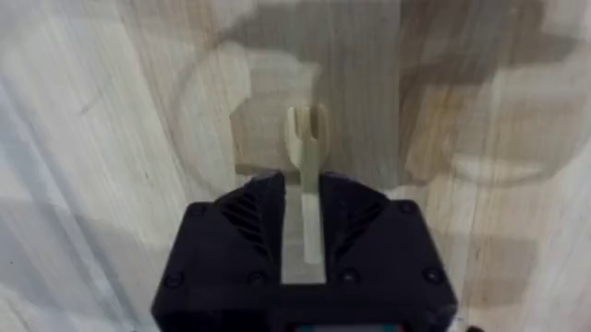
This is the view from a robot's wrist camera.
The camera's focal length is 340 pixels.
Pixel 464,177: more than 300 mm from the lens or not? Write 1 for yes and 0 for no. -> 0
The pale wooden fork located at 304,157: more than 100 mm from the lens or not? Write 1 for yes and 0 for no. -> 1
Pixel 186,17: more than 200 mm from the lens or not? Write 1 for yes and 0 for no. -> 0
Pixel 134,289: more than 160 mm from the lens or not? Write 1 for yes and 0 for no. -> 1
